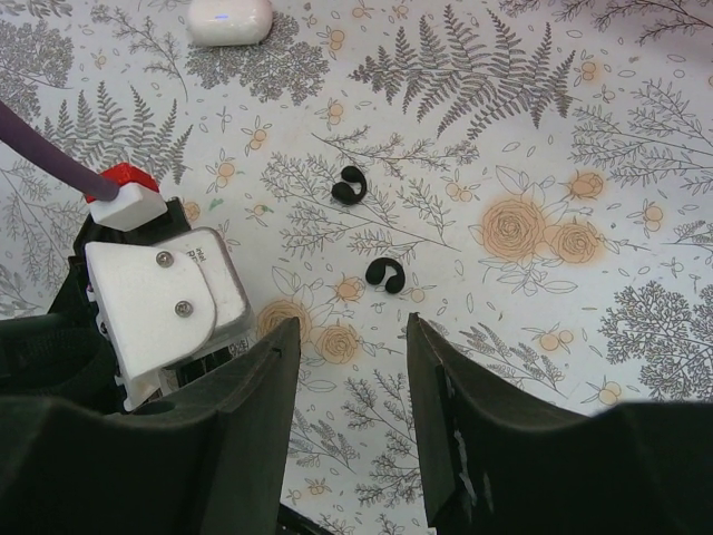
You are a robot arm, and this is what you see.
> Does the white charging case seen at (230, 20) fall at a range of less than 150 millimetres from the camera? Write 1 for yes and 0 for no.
0
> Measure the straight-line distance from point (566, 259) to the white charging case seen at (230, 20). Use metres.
They're about 0.295 metres apart.
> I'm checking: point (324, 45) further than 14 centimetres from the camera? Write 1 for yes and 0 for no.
1
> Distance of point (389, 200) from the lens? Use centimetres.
31.0 centimetres.
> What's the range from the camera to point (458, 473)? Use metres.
It's about 0.074 metres away.
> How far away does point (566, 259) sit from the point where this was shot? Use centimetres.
Looks like 28.5 centimetres.
